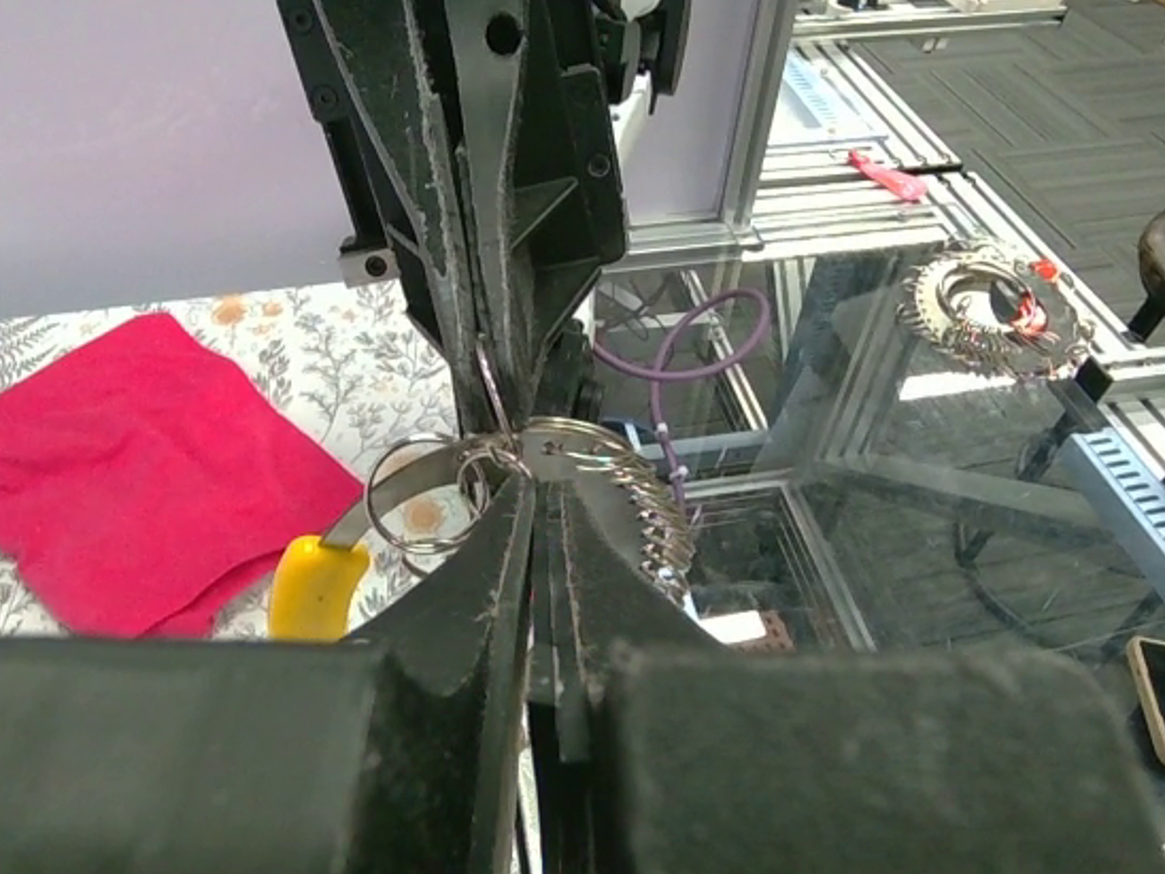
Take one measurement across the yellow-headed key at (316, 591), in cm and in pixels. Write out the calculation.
Physical span ≈ 1.6 cm
Endpoints: (272, 582), (351, 599)
Span in the image = √((351 - 272)² + (599 - 582)²) = 81 px
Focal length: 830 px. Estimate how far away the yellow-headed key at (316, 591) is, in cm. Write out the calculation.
Distance from the camera = focal length · physical span / span in the image = 830 · 1.6 / 81 = 16.4 cm
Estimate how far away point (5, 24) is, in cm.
61.2
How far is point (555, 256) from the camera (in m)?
0.21
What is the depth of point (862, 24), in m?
1.15
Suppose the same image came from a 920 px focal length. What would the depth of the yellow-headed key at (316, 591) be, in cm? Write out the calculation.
Distance from the camera = focal length · physical span / span in the image = 920 · 1.6 / 81 = 18.2 cm
